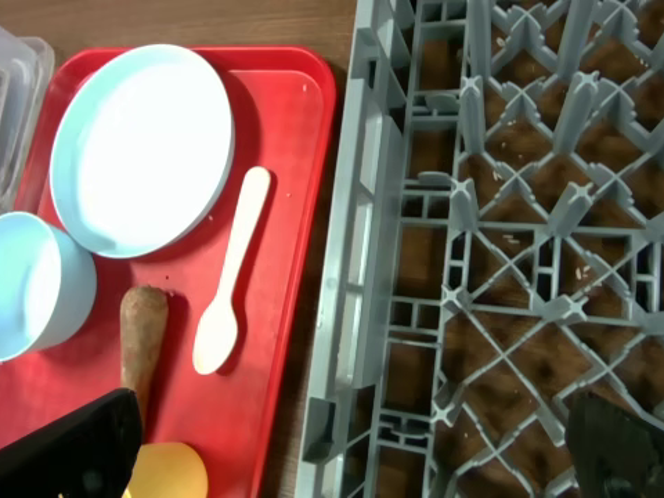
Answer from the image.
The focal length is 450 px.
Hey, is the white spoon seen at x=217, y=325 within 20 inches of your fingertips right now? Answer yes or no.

yes

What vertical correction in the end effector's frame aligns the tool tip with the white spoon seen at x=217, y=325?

down: 4.7 inches

